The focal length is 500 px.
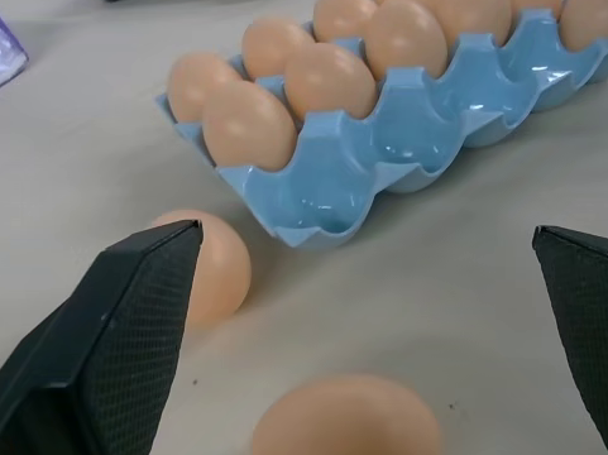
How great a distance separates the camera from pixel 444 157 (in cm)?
20.6

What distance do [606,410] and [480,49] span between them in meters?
0.188

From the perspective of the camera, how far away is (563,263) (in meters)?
0.090

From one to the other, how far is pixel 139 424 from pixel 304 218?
13.9 centimetres

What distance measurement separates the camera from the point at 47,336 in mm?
64

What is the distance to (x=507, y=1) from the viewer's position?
239mm

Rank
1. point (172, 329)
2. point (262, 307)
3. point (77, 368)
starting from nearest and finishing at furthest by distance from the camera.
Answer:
point (77, 368) < point (172, 329) < point (262, 307)

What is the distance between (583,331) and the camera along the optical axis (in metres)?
0.082

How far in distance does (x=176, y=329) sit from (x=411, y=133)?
15.4 cm

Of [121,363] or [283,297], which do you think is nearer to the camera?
[121,363]

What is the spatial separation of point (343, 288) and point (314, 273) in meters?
0.016

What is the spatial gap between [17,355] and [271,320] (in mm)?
126

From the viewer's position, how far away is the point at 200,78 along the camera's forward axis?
0.238 metres

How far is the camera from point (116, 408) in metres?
0.067

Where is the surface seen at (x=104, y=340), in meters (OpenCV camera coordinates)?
(-0.025, 0.014, 0.064)

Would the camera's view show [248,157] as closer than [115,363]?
No

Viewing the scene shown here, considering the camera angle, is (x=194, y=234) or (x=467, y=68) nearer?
(x=194, y=234)

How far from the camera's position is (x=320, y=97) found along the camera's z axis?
0.213 metres

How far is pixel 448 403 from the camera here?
131 mm

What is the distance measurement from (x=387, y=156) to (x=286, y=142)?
45mm

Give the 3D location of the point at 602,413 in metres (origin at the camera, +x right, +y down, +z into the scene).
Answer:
(0.047, 0.030, 0.076)

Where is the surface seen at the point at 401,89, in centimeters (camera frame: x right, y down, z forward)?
(4.2, -6.0, 21.1)

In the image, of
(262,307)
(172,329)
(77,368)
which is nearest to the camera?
(77,368)
